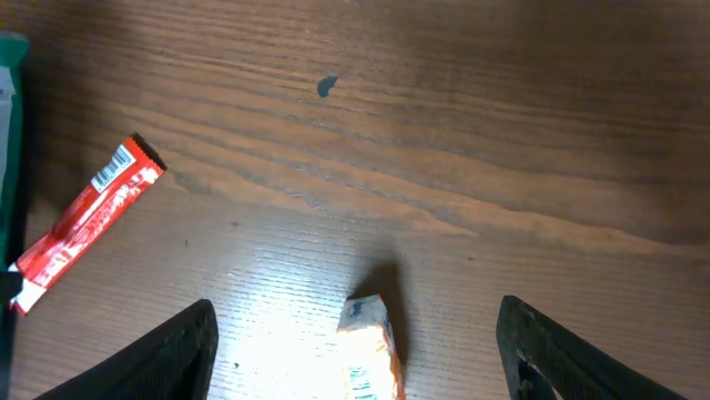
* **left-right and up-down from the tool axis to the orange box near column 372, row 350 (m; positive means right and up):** [0.011, -0.081]
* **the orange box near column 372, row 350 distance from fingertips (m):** 0.106
